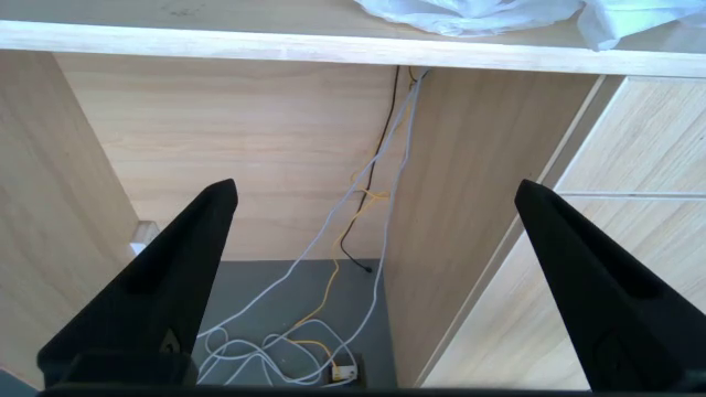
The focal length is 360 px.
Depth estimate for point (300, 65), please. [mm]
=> 732 millimetres
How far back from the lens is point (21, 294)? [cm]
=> 64.0 centimetres
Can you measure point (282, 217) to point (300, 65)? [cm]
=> 45.4 centimetres
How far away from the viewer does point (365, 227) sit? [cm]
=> 107.7 centimetres
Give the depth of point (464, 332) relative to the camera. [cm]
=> 58.1 centimetres
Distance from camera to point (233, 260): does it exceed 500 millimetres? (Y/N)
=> Y
